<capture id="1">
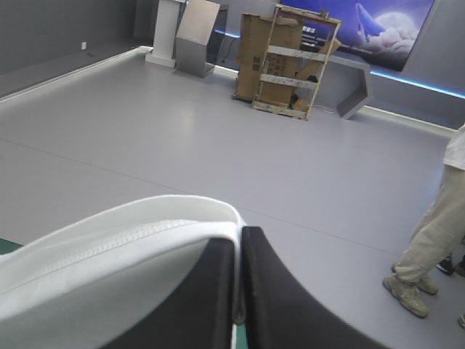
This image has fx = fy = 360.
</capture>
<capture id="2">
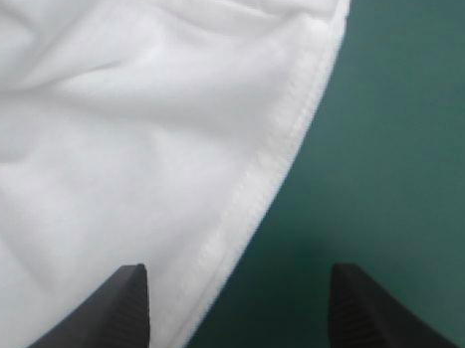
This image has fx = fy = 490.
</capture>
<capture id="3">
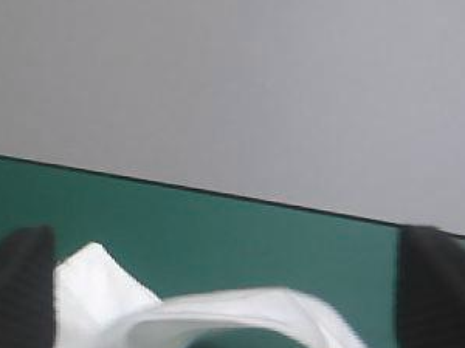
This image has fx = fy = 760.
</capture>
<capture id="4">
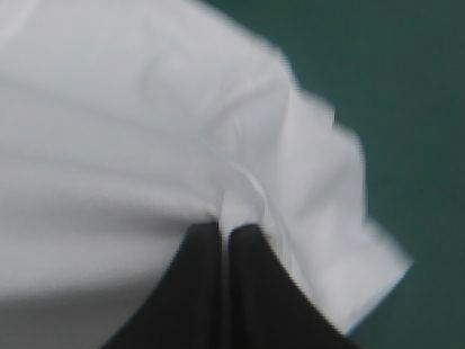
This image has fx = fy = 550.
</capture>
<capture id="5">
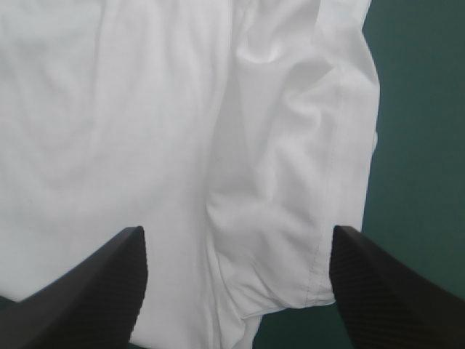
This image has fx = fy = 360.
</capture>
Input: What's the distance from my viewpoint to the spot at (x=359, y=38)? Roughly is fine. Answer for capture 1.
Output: ~4.8 m
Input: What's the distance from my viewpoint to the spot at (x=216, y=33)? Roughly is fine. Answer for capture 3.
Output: ~0.5 m
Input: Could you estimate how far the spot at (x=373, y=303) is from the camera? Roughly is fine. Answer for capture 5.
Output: ~0.1 m
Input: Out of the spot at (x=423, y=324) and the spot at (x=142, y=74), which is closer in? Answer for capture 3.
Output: the spot at (x=423, y=324)
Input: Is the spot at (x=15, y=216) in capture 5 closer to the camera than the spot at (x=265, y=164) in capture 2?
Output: nope
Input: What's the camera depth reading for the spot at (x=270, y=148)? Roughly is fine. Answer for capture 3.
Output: ~0.4 m
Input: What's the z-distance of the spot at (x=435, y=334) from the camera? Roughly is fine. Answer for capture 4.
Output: ~0.3 m
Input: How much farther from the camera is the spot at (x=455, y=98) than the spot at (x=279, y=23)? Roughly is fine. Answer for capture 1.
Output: ~1.0 m
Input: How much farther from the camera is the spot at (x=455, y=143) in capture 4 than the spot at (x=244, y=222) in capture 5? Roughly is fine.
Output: 0.1 m
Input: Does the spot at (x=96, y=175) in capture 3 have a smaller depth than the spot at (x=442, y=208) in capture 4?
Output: nope
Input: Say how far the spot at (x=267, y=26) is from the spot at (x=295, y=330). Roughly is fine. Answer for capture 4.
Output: ~0.3 m
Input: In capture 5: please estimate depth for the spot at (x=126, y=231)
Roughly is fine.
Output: ~0.1 m
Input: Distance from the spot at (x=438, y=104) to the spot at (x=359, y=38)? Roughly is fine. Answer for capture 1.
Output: ~1.3 m
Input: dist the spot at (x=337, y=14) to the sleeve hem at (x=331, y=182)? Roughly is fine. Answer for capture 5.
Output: ~0.1 m
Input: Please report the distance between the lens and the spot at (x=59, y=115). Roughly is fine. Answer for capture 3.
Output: ~0.4 m
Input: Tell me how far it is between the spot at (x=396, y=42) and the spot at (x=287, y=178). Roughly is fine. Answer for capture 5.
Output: ~0.1 m
